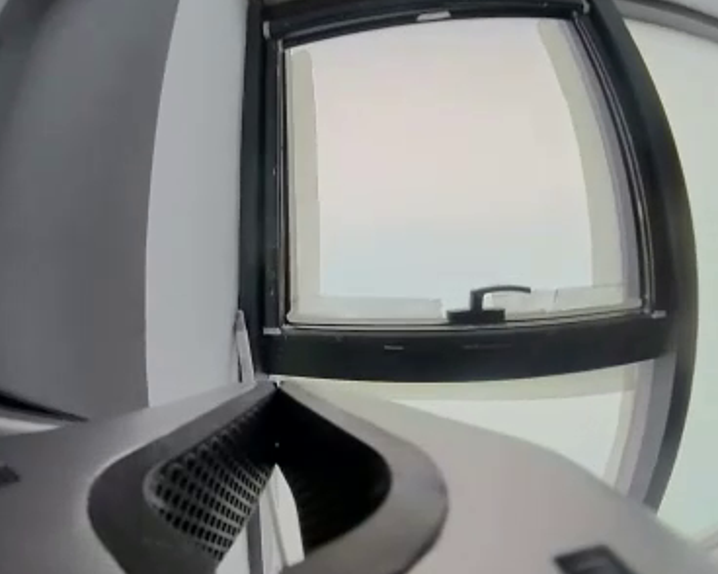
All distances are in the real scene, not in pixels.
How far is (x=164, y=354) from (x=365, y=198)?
19.15 inches

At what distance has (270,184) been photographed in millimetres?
558

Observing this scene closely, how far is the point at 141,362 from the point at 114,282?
109mm

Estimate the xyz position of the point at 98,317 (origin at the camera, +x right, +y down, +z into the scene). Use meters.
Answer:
(-0.330, 0.051, 0.289)

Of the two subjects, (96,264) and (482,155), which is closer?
(96,264)

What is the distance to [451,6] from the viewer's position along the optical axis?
50.0 centimetres

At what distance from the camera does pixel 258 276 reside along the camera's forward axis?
21.96 inches

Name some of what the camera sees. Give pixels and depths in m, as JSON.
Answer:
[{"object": "handle", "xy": [239, 342], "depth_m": 0.527}]

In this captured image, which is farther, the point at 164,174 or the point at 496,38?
the point at 496,38

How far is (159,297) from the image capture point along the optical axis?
0.319 m

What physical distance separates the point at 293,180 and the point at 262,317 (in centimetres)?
30.9

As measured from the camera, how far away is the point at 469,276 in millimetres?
616

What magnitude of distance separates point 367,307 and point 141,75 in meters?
0.590

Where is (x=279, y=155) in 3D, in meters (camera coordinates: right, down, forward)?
(-0.160, -0.280, 0.569)

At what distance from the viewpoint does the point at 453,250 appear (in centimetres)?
61.5

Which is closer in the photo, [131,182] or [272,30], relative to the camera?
[131,182]

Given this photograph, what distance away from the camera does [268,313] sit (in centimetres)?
57.6

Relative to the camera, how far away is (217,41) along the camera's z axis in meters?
0.412
